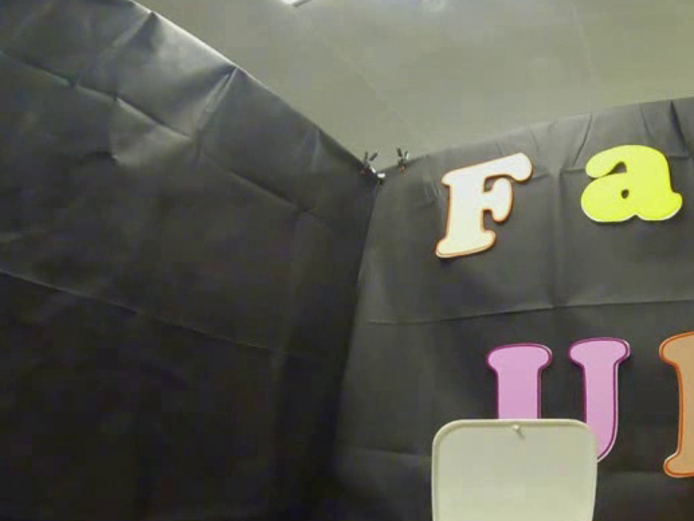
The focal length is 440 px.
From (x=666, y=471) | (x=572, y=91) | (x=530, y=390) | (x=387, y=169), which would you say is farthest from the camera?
(x=572, y=91)

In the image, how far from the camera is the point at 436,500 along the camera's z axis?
389 millimetres

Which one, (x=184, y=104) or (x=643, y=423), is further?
(x=184, y=104)

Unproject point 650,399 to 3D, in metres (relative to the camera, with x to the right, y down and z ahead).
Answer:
(0.524, 0.262, 0.564)

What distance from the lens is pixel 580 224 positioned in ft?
2.665

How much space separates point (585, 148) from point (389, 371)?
2.603 ft

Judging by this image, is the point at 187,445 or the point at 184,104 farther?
the point at 184,104

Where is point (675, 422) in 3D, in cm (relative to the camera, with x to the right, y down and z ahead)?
(55.4, 29.9, 51.3)

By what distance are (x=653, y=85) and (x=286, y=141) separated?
1456 millimetres

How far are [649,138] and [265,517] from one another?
4.181 feet

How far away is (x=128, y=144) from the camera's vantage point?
0.704 metres

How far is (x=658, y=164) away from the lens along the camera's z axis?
0.735 m

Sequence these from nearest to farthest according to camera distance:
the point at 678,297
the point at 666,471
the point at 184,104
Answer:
the point at 666,471
the point at 678,297
the point at 184,104

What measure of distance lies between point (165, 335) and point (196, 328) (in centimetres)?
6.8

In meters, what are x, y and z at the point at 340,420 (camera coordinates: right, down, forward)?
(-0.031, 0.453, 1.007)

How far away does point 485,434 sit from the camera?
397mm

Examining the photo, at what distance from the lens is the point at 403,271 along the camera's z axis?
1102 mm

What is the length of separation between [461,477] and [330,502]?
0.648 meters

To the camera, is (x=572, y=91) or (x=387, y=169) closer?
(x=387, y=169)

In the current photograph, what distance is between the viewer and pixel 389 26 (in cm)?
161.1

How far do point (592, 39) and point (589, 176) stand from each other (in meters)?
1.100

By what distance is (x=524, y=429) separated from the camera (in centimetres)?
38.5

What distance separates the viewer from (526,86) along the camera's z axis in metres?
1.681
